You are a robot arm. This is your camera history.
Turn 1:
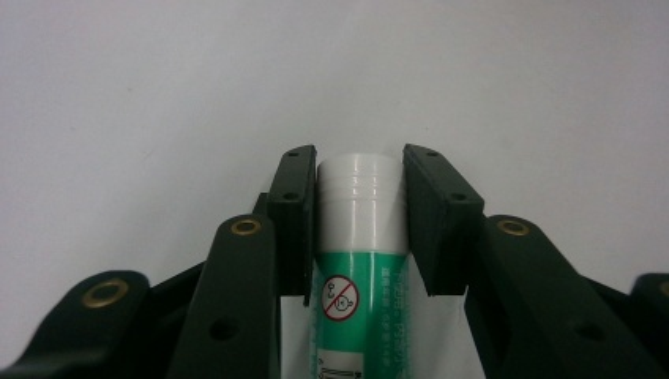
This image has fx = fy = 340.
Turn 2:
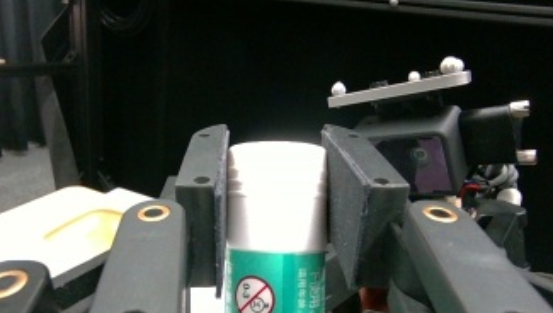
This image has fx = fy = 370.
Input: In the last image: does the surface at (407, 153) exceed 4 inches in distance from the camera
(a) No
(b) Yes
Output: (b) Yes
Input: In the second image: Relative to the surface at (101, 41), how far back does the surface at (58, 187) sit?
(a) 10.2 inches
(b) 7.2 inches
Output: (b) 7.2 inches
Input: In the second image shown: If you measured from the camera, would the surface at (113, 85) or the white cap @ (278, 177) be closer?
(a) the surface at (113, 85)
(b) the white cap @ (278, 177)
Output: (b) the white cap @ (278, 177)
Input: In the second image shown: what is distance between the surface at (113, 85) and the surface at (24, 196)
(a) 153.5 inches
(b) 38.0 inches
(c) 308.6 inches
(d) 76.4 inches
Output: (b) 38.0 inches
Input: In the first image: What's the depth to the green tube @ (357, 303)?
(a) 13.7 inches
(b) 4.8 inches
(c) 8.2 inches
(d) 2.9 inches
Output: (d) 2.9 inches
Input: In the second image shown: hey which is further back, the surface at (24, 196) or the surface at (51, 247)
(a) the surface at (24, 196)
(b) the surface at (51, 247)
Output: (a) the surface at (24, 196)
